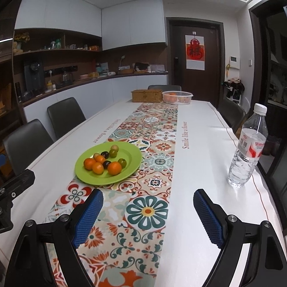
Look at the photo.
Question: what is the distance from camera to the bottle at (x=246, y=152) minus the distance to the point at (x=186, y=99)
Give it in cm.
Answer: -77.5

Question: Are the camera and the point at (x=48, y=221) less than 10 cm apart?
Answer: no

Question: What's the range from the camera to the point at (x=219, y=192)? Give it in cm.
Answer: 29.1

